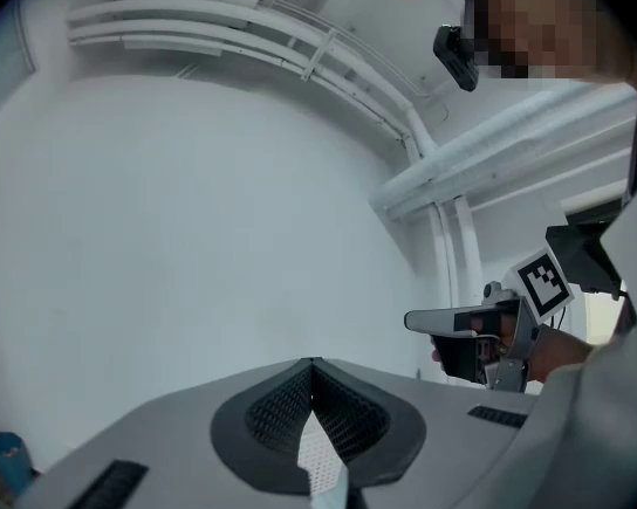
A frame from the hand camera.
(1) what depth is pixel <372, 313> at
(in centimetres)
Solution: That's 101.8 centimetres.
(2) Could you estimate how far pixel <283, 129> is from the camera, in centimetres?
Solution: Around 107.9 centimetres.
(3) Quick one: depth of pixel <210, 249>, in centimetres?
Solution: It's roughly 66.1 centimetres from the lens.
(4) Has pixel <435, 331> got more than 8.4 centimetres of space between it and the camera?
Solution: Yes.
